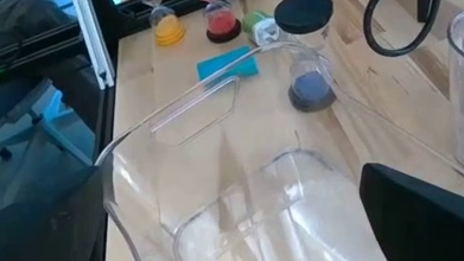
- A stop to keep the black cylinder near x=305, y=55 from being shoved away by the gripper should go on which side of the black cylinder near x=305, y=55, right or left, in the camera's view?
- right
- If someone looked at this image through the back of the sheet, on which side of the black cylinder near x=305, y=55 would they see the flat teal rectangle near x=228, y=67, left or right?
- right
